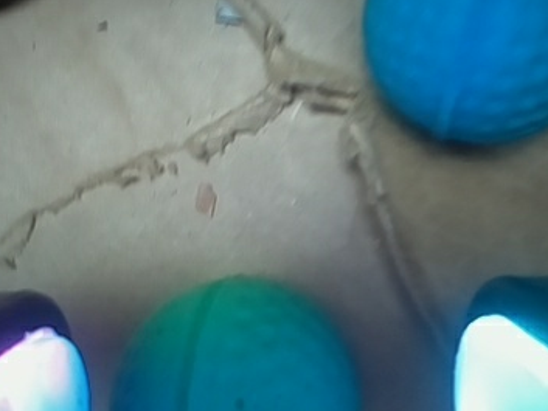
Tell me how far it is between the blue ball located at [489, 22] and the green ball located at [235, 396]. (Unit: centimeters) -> 6.5
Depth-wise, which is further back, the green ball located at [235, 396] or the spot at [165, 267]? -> spot at [165, 267]
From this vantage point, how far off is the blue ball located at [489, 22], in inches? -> 2.9
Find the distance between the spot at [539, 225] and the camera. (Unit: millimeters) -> 103
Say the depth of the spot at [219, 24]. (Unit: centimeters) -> 10.4
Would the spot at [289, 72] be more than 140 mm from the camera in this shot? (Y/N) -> N.
